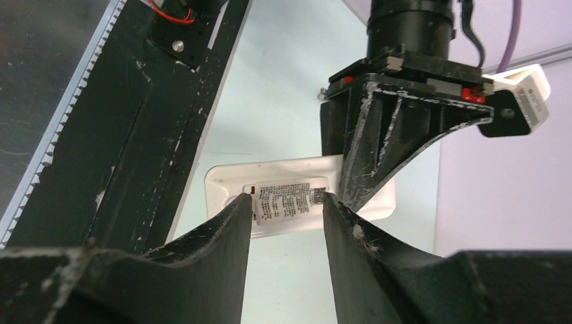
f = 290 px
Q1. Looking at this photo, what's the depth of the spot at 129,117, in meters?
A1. The spot at 129,117 sits about 0.339 m away.

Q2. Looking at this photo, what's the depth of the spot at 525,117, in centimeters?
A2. Roughly 21.3 cm from the viewpoint.

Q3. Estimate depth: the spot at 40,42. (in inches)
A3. It's roughly 11.5 in from the lens.

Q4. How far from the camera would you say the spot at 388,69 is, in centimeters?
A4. Depth: 16.2 cm.

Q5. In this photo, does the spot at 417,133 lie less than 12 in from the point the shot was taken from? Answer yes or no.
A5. yes

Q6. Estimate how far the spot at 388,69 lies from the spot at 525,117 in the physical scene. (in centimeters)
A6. I'd say 13.2 cm.

